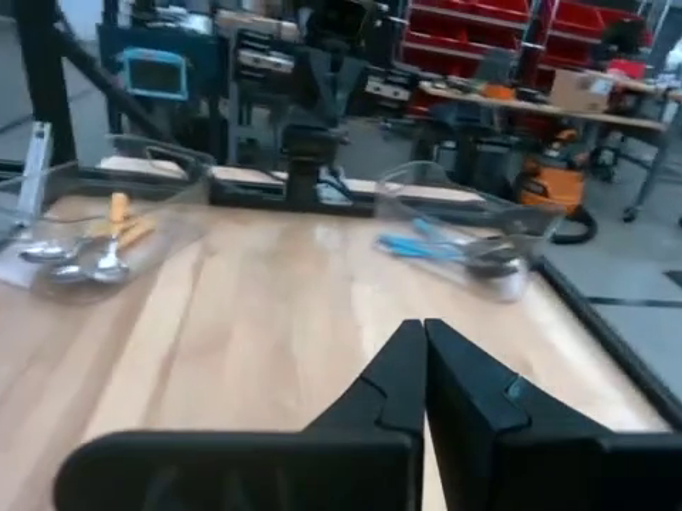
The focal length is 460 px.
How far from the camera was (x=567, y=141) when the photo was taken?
3.265 m

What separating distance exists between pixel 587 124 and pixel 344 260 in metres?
3.475

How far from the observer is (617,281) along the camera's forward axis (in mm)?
2645

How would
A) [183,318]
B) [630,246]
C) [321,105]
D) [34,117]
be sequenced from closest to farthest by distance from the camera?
[321,105] → [183,318] → [34,117] → [630,246]

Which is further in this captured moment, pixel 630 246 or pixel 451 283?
pixel 630 246

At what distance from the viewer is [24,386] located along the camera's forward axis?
400 mm

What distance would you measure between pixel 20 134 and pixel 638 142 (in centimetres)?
477.8

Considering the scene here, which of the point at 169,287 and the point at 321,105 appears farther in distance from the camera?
the point at 169,287

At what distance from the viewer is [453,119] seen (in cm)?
339.5

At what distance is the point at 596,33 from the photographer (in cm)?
446.5

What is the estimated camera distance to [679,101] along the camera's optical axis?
3115 mm

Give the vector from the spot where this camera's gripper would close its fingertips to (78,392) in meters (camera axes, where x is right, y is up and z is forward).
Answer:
(-0.239, -0.096, 0.293)

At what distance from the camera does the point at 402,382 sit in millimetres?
71

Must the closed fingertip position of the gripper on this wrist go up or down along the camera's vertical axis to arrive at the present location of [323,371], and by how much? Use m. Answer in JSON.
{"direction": "down", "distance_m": 0.095}

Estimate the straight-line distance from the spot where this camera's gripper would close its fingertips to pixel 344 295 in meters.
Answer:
0.469

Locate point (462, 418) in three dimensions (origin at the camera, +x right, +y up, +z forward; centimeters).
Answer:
(1.9, -2.6, 7.1)

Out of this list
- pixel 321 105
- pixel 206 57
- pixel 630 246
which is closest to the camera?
pixel 321 105

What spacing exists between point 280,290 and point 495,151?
3022 millimetres

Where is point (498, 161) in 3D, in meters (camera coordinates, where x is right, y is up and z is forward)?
(1.155, 0.693, 3.289)

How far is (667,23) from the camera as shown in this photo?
4.465 metres

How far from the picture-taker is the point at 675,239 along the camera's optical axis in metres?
3.358

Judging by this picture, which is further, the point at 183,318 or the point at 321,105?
the point at 183,318

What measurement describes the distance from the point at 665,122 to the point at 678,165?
881 millimetres

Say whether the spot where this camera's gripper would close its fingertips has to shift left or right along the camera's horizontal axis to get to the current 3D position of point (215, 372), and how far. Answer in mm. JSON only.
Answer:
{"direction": "left", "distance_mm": 136}

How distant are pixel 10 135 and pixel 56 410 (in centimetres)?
370.0

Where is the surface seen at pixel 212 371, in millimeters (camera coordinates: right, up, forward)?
(-120, -109, 440)

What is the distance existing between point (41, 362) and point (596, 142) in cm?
397.2
